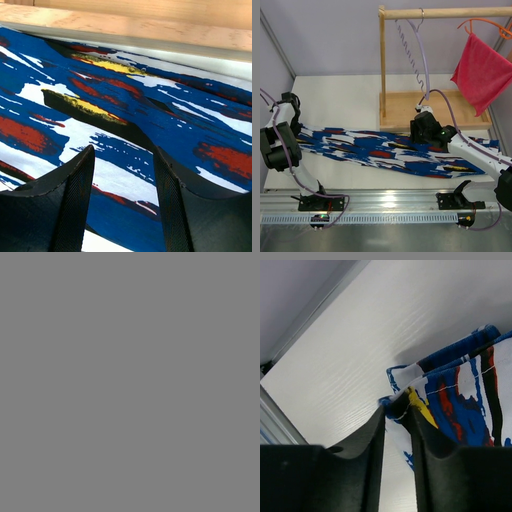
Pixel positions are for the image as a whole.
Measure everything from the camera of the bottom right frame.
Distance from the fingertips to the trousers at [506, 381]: eight centimetres.
